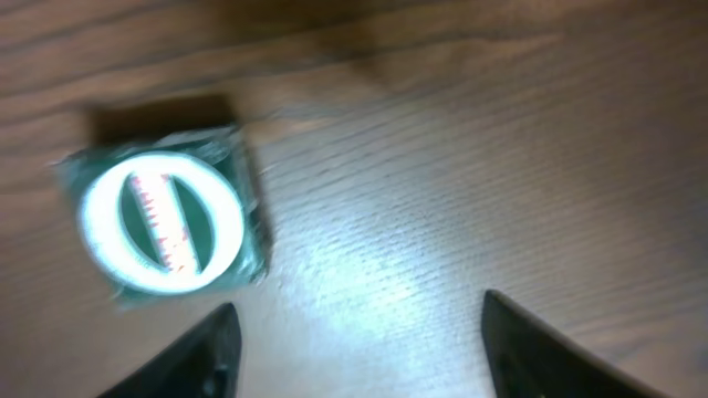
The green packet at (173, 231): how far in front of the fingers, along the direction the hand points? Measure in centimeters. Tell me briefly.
3.9cm or so.
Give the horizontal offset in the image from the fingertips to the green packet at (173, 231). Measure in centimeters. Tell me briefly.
Estimate: 6.4cm to the left.
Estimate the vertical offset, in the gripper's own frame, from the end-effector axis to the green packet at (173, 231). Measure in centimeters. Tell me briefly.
0.7cm up relative to the gripper axis.
